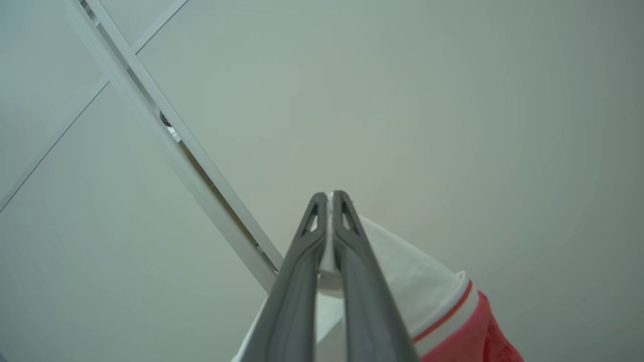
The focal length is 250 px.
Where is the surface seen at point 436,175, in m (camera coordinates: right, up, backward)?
(0.225, 0.008, -0.483)

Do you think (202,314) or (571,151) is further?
(202,314)

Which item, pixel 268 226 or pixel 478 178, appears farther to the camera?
pixel 268 226

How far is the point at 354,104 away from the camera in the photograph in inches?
19.20

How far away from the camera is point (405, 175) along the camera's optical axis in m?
0.492

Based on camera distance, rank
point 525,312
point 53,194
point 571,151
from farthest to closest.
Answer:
point 53,194 > point 525,312 > point 571,151

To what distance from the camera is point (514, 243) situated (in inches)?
18.74

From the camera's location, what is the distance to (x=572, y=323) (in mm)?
477

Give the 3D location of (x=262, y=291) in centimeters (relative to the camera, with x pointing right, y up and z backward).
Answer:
(-13.5, -25.7, -57.0)

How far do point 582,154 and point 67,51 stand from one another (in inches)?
42.62

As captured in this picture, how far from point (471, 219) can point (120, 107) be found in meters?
0.797

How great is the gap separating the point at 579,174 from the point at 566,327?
0.316 metres

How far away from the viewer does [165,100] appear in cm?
53.4

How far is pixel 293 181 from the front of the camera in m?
0.530

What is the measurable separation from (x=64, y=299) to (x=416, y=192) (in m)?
0.979

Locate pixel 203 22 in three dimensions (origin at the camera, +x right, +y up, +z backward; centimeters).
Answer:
(-24.3, 32.4, -50.4)

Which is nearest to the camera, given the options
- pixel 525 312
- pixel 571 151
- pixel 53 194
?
pixel 571 151

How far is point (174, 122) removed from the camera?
1.765ft

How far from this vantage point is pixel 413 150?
483mm

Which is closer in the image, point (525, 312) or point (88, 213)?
point (525, 312)

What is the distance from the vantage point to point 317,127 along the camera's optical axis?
19.88 inches

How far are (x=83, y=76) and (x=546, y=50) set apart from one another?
942mm

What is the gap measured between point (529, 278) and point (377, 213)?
32.6 centimetres
